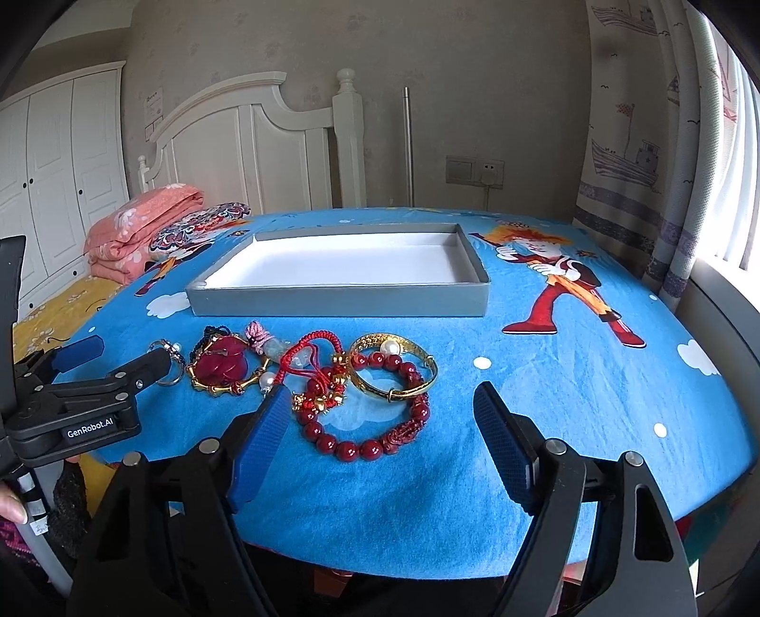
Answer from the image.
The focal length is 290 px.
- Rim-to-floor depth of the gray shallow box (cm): 2.8
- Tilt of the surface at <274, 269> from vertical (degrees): 86
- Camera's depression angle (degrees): 32
